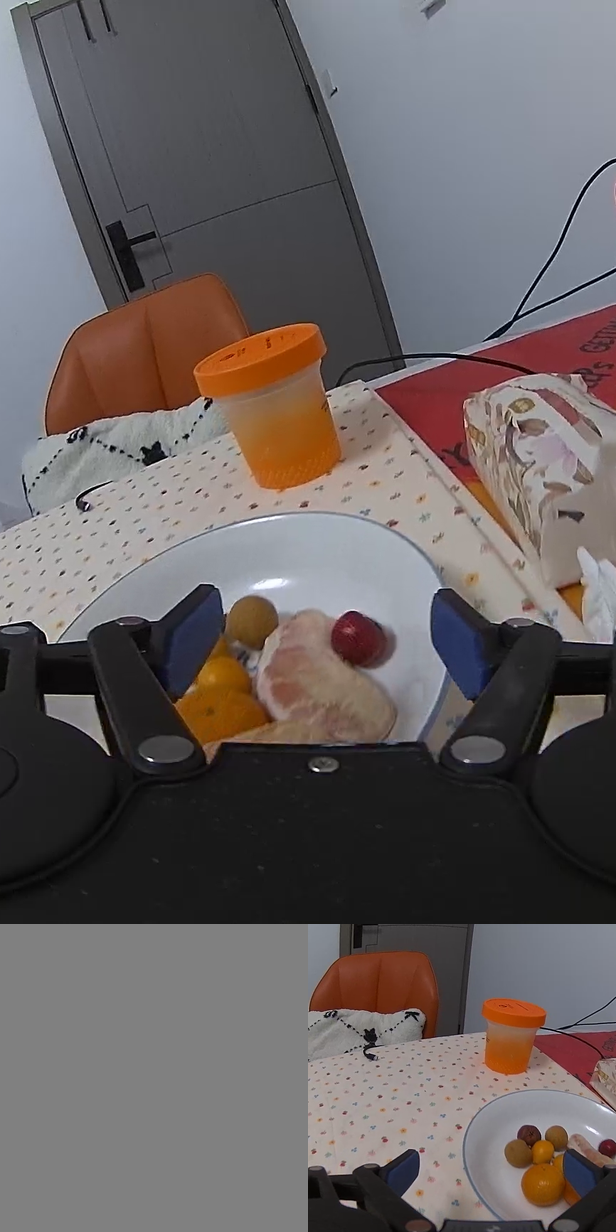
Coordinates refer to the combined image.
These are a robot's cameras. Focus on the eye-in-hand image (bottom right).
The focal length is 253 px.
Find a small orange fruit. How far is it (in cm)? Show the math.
Location: (542, 1151)
Opposite edges: (532, 1153), (554, 1150)
Apparent span = √((554 - 532)² + (1153 - 1150)²) = 22 px
Real span ≈ 2.2 cm
Distance from the camera = focal length · real span / apparent span = 253 · 2.2 / 22 = 25.3 cm
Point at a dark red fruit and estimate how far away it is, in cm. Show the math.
Location: (529, 1133)
Opposite edges: (520, 1128), (538, 1140)
Apparent span = √((538 - 520)² + (1140 - 1128)²) = 22 px
Real span ≈ 2.3 cm
Distance from the camera = focal length · real span / apparent span = 253 · 2.3 / 22 = 26.4 cm
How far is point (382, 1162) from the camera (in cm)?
23.0
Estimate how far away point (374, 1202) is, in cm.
6.8
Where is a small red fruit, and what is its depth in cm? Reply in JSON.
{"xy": [607, 1147], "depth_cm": 25.1}
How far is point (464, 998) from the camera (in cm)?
171.5
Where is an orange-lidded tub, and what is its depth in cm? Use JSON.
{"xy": [512, 1036], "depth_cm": 36.8}
